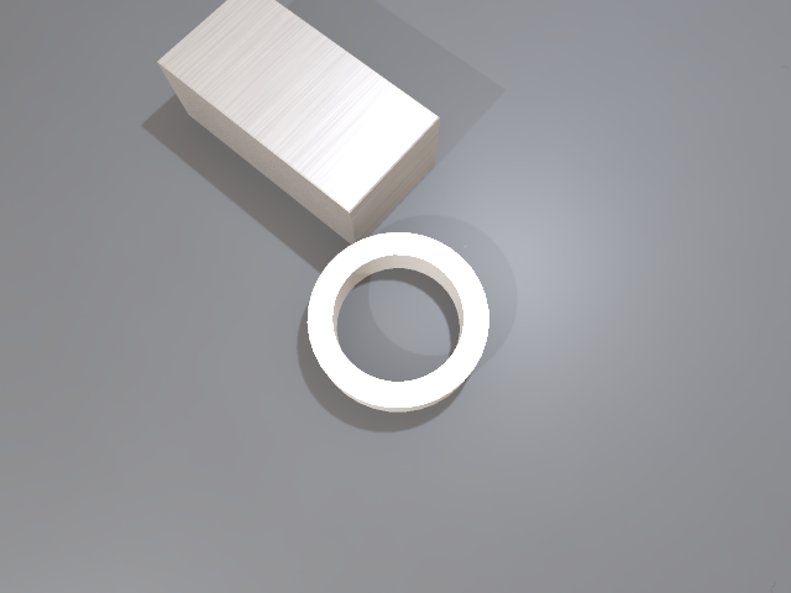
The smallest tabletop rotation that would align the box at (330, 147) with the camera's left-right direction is 40°.
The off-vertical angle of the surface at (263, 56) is 90°.
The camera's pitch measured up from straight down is 17°.
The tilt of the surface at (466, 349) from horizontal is 0°.
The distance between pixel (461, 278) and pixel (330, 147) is 11 centimeters.
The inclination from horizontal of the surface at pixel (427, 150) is 90°.
